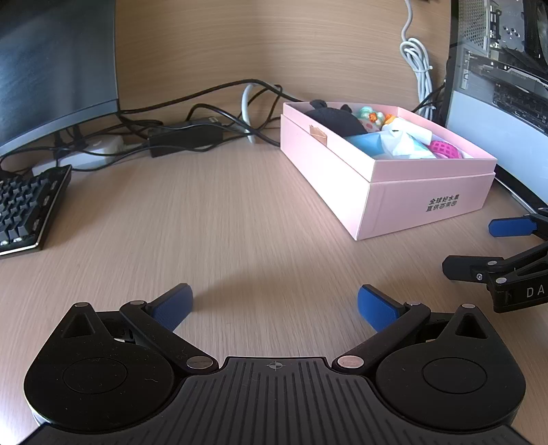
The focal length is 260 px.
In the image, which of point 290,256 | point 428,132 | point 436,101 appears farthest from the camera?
point 436,101

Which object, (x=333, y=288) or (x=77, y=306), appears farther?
(x=333, y=288)

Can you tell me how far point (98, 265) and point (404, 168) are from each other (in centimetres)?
24.6

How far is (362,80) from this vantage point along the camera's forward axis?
379 mm

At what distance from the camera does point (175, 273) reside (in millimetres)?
168

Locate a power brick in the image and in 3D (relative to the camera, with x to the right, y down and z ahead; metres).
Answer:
(185, 137), at (-0.128, -0.127, 0.333)

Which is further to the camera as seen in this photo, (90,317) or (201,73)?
(201,73)

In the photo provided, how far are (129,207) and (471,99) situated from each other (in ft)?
1.658

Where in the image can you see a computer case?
(500,86)

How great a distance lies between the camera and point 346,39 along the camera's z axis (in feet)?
1.092

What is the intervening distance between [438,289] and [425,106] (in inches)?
15.76

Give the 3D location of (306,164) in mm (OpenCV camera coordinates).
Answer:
(32, -65, 259)

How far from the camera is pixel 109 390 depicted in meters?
0.041

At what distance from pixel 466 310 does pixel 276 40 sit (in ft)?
1.366

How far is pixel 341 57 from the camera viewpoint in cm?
35.2

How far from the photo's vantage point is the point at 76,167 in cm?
30.3

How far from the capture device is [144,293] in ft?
0.502

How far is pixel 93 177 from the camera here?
0.950ft

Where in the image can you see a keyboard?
(24, 209)

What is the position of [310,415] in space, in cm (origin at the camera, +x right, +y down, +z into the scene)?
(0.7, 3.9, 4.2)
